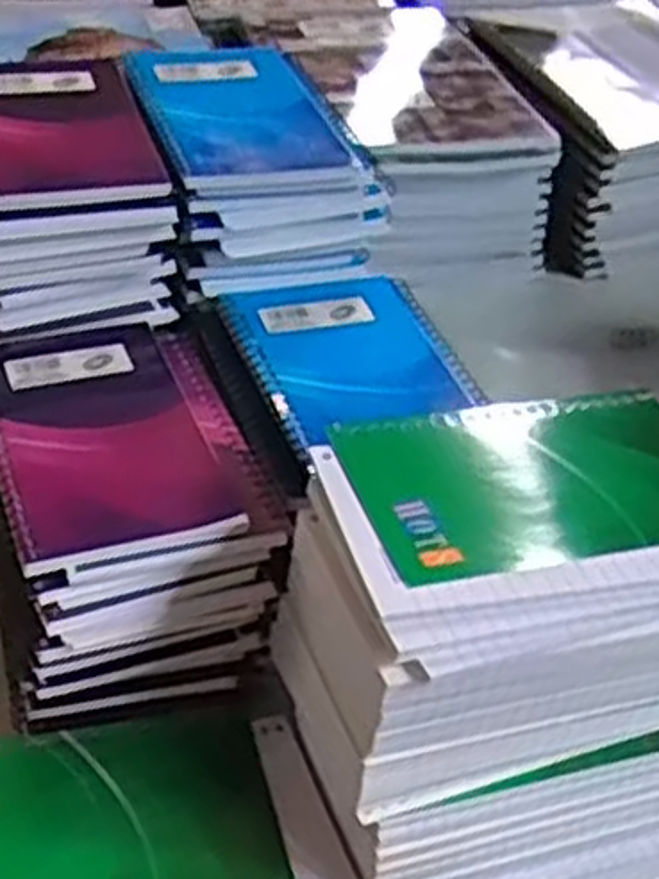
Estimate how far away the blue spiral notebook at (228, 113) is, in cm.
55.3
